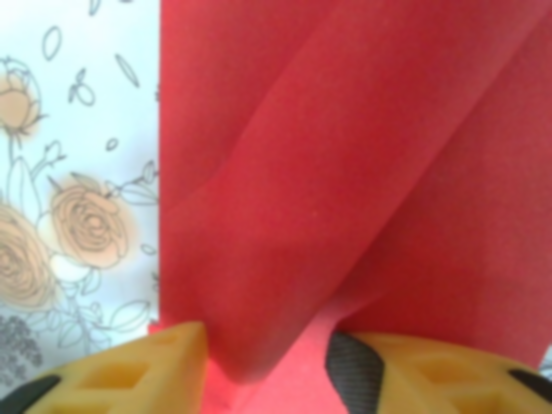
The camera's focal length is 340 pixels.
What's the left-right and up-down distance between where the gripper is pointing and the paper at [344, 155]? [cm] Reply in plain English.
To point right at the paper at [344, 155], I need to shift 1.2cm to the right and 5.2cm up.
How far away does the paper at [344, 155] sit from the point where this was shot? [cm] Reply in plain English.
From where the picture was taken, the paper at [344, 155] is about 6.9cm away.
